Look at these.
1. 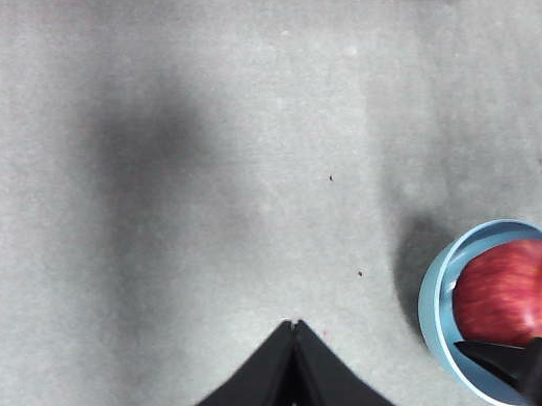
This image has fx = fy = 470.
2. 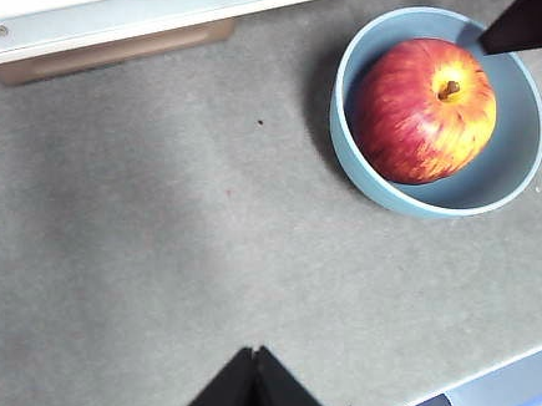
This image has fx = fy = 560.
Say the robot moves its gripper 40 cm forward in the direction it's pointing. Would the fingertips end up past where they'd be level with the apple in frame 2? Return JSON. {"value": true}
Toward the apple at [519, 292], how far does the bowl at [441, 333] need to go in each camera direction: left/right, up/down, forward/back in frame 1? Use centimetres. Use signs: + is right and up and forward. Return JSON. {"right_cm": 4.1, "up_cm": 2.7, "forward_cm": -1.6}
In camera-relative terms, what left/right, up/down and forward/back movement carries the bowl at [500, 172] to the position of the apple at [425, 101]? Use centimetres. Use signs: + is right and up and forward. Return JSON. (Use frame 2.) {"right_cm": -5.2, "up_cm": 3.2, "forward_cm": -3.3}
